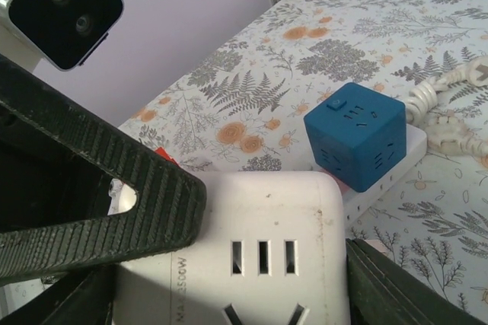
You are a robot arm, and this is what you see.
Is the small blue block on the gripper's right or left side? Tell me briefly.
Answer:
Right, that's it.
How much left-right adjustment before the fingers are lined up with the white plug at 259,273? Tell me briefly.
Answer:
I'd say 0.006m to the right.
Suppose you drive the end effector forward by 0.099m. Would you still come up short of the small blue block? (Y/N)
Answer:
Y.
